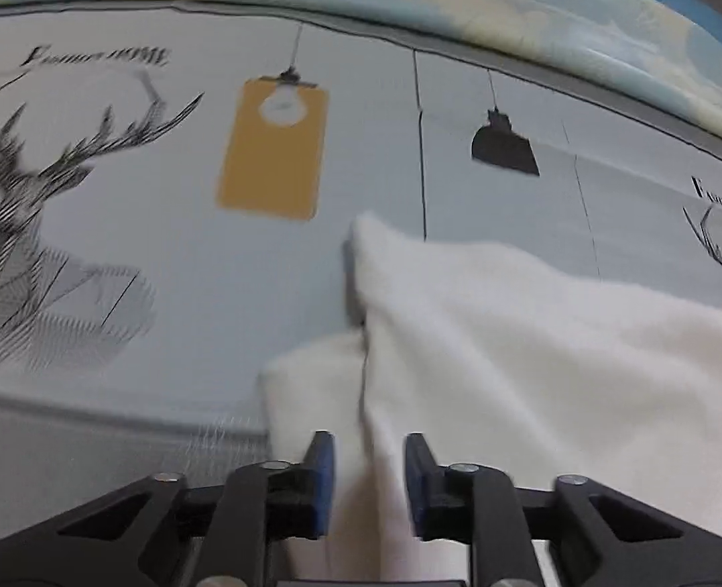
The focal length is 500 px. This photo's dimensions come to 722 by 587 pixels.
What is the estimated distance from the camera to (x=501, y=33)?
15.68 inches

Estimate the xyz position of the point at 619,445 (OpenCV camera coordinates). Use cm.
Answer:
(14.1, 8.1, 23.7)

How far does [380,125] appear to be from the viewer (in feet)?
1.072

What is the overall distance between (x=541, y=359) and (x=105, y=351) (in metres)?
0.219

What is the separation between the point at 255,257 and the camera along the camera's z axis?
0.867 ft

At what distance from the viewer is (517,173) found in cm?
34.0

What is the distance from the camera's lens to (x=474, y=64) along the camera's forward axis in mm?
388

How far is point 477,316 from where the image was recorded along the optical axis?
0.799 ft

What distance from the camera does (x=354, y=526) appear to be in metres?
0.189

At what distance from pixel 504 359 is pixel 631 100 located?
1.215 feet

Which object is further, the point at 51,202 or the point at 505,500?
the point at 51,202

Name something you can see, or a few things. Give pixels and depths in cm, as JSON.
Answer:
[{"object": "white garment", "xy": [554, 386], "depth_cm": 23.9}]

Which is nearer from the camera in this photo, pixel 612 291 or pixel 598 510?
pixel 598 510

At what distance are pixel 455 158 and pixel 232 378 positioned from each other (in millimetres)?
207

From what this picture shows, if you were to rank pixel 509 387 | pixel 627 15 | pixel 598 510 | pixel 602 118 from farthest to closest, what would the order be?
pixel 627 15 > pixel 602 118 > pixel 509 387 > pixel 598 510

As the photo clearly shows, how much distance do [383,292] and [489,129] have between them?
0.612 feet

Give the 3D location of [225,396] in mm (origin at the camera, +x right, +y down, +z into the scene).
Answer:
(-65, 49, 230)

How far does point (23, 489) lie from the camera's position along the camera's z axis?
7.31 inches
